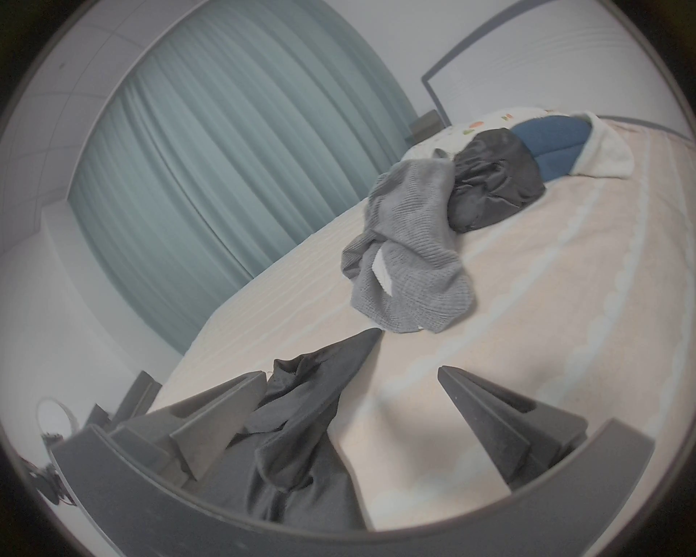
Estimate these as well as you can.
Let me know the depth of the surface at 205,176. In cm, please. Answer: about 104.2 cm
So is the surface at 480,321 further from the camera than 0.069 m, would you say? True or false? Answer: true
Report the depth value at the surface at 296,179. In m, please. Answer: about 1.155 m
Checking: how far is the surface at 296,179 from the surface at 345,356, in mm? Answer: about 1285 mm
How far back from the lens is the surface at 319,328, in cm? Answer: about 25.7 cm
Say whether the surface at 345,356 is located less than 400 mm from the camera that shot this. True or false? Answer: true
